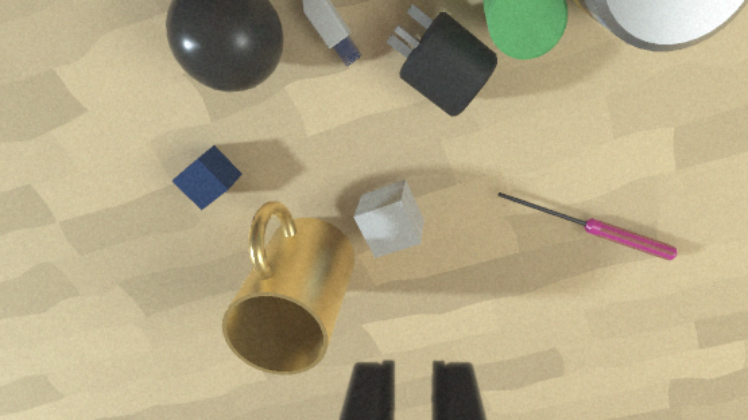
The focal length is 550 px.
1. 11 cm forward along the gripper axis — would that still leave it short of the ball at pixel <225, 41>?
Yep
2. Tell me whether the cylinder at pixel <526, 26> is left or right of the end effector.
Right
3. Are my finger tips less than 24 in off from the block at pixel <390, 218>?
Yep
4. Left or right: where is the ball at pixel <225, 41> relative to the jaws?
Left
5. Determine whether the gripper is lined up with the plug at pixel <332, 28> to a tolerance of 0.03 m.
Nope
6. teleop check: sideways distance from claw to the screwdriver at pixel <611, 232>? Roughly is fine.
Right: 0.14 m
